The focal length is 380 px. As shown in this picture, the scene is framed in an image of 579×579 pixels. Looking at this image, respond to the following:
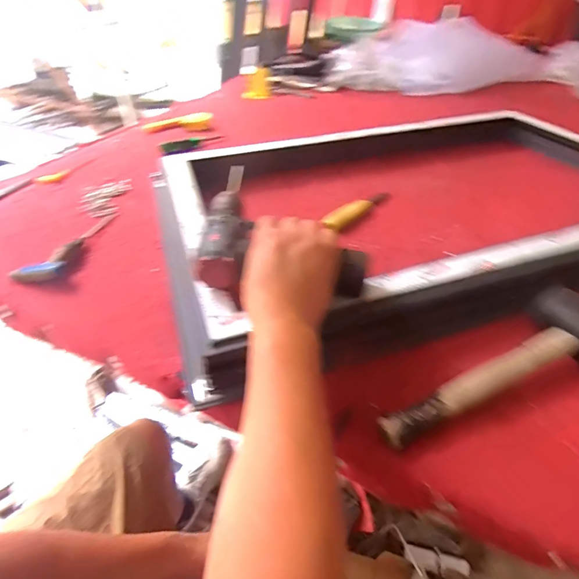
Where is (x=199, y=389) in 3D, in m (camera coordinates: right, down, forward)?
(-0.102, 0.113, 0.427)

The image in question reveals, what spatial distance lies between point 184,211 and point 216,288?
0.322 meters

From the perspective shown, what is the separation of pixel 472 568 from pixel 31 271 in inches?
46.93

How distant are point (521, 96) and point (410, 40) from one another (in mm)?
455

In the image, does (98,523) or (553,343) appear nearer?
(553,343)

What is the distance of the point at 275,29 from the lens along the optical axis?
1.833m

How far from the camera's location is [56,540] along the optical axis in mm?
403

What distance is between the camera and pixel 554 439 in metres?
0.376

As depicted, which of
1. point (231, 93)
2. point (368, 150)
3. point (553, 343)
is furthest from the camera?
point (231, 93)

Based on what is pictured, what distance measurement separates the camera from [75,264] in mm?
569

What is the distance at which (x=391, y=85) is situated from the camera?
1.377 m

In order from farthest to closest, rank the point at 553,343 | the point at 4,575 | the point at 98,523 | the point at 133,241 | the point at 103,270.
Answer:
the point at 133,241, the point at 103,270, the point at 98,523, the point at 553,343, the point at 4,575

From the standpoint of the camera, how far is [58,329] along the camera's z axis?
51.2 centimetres

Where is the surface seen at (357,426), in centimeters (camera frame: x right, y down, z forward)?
(7.0, 14.1, 38.7)

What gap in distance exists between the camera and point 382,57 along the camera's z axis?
1.366 metres

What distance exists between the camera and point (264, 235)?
413 mm

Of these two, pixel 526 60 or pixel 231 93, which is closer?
pixel 231 93

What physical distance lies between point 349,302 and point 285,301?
0.096m

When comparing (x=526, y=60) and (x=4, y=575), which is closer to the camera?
(x=4, y=575)

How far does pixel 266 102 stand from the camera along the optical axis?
50.61 inches

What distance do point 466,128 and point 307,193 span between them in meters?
0.450

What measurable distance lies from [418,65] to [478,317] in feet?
4.101

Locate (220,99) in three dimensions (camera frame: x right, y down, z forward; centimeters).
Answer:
(-23.7, -64.8, 128.9)
